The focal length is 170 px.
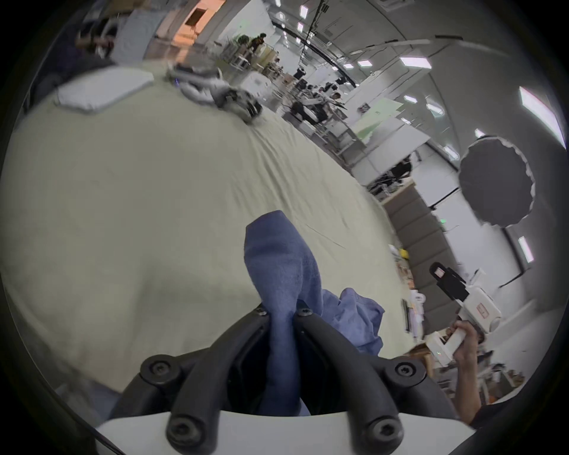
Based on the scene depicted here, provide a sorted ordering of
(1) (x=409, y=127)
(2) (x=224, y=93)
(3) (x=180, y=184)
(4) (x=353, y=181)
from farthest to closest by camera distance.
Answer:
(1) (x=409, y=127) → (4) (x=353, y=181) → (2) (x=224, y=93) → (3) (x=180, y=184)

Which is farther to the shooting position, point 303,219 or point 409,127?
point 409,127

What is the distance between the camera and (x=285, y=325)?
84 millimetres

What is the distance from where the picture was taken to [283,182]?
445 mm

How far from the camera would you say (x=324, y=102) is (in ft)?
10.070

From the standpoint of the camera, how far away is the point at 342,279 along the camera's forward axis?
0.394m

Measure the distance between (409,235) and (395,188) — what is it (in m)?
3.200

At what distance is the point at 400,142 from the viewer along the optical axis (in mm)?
2392

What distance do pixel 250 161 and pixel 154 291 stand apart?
1.162 feet

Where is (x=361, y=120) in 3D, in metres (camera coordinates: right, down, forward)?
(1.946, -2.713, 3.393)

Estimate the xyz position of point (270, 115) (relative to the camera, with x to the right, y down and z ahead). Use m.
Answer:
(-0.075, -0.569, 0.730)

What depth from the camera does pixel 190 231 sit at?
0.709 feet

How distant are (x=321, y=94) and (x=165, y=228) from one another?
13.516ft

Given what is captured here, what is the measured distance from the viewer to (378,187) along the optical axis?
3481 millimetres

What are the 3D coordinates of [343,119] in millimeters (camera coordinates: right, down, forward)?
(1371, -2571, 3279)

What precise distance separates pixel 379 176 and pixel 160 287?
3171 millimetres

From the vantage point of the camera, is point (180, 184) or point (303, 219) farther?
point (303, 219)

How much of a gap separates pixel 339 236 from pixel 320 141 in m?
3.629

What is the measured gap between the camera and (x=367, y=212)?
2.808 ft

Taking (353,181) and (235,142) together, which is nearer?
(235,142)

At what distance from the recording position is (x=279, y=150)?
546 mm

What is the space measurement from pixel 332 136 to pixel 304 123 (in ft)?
6.705

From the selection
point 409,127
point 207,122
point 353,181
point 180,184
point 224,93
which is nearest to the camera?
point 180,184
